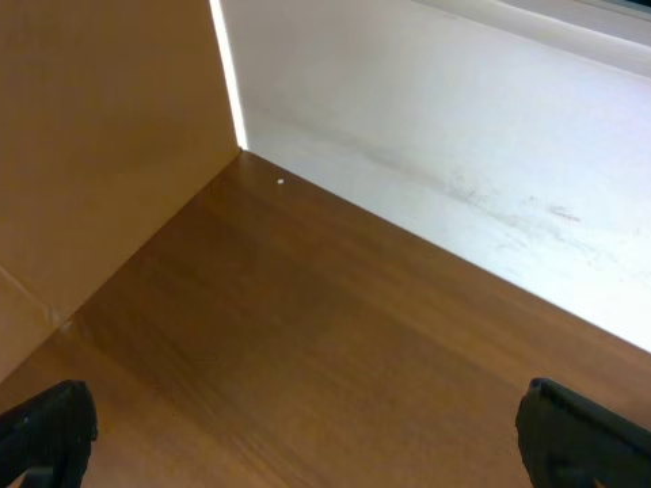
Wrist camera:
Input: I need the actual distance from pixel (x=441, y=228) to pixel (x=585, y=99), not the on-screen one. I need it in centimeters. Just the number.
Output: 28.8
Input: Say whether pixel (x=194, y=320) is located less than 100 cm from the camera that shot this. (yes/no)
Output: yes
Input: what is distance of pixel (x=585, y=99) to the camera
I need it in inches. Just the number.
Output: 17.1
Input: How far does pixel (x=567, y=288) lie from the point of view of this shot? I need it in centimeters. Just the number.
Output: 62.9
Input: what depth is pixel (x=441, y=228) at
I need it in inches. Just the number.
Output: 27.0
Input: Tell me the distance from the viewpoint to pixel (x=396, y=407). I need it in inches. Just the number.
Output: 22.7
